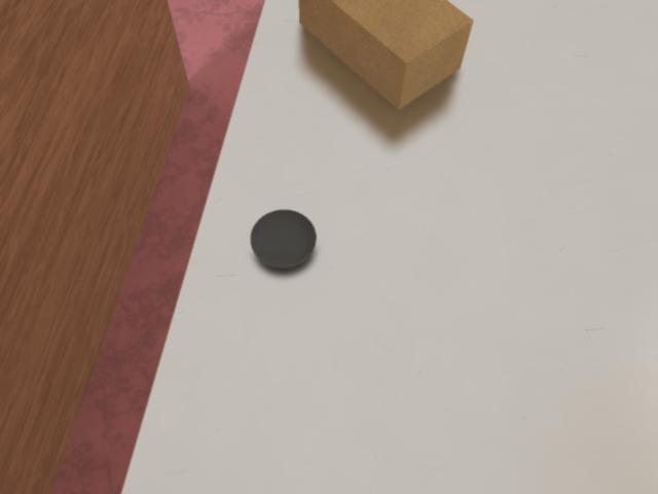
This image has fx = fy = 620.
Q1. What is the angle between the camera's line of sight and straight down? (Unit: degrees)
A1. 28 degrees

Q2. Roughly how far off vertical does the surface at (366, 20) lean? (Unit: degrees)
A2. 90 degrees

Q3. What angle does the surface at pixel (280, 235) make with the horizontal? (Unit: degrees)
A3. 0 degrees

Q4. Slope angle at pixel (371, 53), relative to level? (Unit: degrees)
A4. 90 degrees

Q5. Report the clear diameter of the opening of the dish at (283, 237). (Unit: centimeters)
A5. 6.9 centimetres

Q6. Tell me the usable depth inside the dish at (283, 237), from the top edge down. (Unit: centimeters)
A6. 0.9 centimetres

